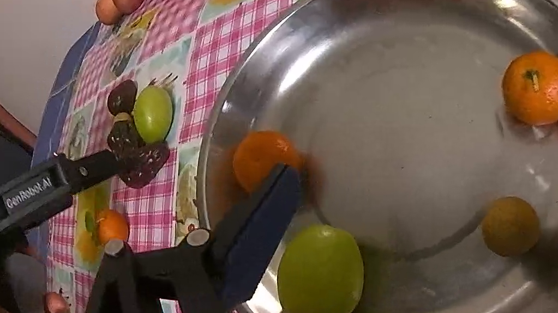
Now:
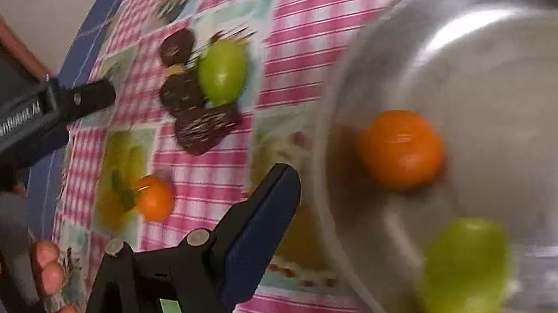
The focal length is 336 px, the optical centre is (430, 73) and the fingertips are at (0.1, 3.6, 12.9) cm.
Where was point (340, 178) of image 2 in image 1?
[228, 199]
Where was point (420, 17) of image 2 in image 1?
[284, 45]
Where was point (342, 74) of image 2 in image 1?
[219, 107]
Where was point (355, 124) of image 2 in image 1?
[234, 150]
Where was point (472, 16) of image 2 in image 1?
[333, 36]
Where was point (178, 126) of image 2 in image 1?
[124, 166]
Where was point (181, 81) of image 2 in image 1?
[124, 127]
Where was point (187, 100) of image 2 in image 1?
[129, 143]
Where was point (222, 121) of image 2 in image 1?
[153, 156]
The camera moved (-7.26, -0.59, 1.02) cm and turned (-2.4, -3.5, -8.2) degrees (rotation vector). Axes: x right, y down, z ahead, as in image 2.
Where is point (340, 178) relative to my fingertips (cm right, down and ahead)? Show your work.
Same point in image 1: (228, 199)
Lens distortion: too large to triangulate
Depth ≈ 15.7 cm
Right of the camera ≈ -4.5 cm
Down from the camera ≈ 5.2 cm
Offset = (right, down, depth) − fingertips = (-4.5, 5.2, 15.7) − (0.1, 3.6, 12.9) = (-4.6, 1.6, 2.8) cm
Would the fingertips close on that exact spot? no
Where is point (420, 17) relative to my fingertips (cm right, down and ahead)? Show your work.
Same point in image 1: (284, 45)
Lens distortion: too large to triangulate
Depth ≈ 20.3 cm
Right of the camera = (x − centre x) × depth ÷ focal length = (420 − 430) × 20.3 ÷ 336 = -0.6 cm
Down from the camera = (y − centre y) × depth ÷ focal length = (17 − 73) × 20.3 ÷ 336 = -3.4 cm
Offset = (right, down, depth) − fingertips = (-0.6, -3.4, 20.3) − (0.1, 3.6, 12.9) = (-0.7, -7.0, 7.4) cm
Would the fingertips close on that exact spot? no
